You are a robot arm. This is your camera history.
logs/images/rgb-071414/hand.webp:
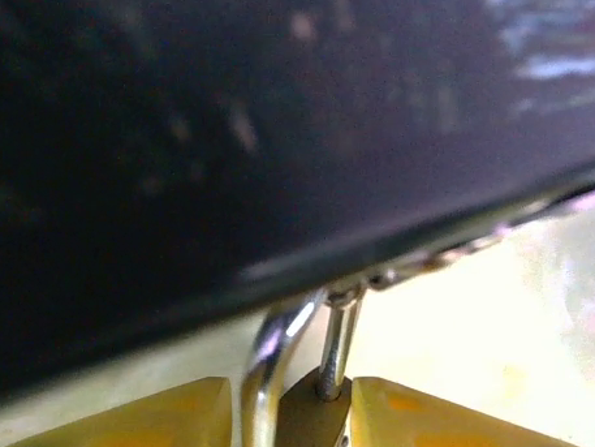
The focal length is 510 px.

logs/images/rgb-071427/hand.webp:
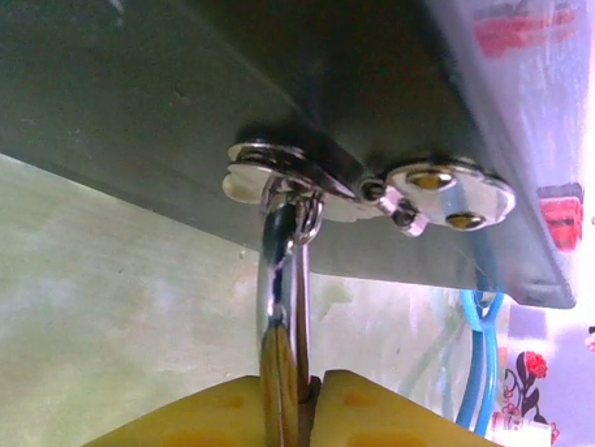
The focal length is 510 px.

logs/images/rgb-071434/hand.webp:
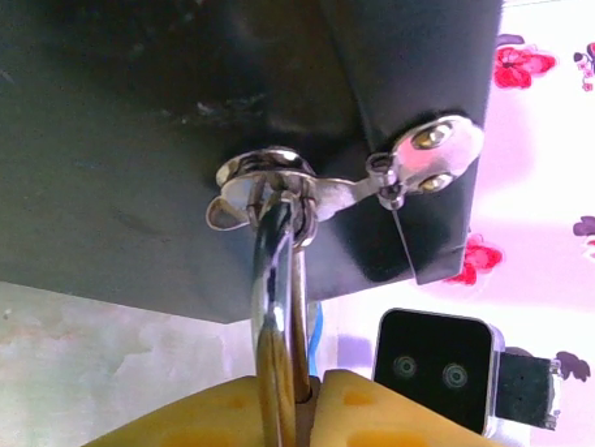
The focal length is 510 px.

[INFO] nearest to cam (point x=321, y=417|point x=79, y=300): point x=321, y=417
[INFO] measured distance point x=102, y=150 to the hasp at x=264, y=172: 0.8 inches
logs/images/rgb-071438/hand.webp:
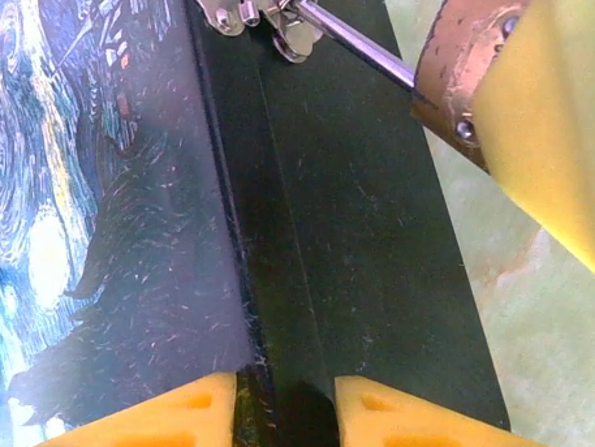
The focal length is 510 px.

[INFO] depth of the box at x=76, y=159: 5.6 inches
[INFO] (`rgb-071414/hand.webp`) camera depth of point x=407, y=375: 5.3 inches
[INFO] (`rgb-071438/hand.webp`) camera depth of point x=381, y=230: 4.9 inches
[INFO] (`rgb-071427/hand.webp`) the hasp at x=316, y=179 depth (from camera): 2.7 inches
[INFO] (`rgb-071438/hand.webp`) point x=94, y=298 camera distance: 5.3 inches
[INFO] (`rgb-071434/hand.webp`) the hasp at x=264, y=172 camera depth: 2.6 inches
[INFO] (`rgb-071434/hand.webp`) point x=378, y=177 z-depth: 2.8 inches
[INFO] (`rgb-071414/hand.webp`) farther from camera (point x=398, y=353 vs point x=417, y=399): point x=398, y=353
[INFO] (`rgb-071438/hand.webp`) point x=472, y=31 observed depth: 3.2 inches
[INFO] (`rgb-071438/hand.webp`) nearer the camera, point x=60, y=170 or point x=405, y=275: point x=405, y=275
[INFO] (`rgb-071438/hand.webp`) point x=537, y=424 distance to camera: 5.5 inches
